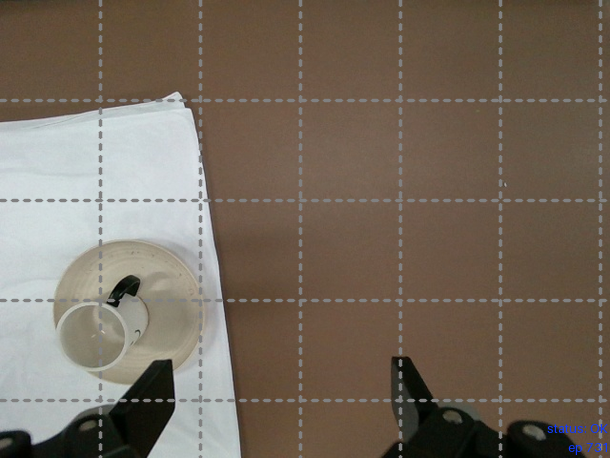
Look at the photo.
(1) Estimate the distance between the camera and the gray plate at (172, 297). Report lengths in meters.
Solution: 0.576
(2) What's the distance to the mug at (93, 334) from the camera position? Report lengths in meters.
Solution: 0.569
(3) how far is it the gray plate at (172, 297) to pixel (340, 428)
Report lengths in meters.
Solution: 0.354
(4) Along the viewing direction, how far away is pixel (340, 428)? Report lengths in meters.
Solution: 0.617
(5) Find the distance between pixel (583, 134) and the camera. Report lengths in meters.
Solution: 0.598
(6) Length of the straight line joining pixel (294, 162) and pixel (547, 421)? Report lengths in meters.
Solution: 0.619
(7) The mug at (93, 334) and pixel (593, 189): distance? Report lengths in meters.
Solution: 0.839
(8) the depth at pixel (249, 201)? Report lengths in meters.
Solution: 0.582
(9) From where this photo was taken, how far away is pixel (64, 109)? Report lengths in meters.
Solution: 0.558
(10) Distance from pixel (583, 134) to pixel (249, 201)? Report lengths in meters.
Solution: 0.556
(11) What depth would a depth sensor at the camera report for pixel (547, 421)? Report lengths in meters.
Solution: 0.633
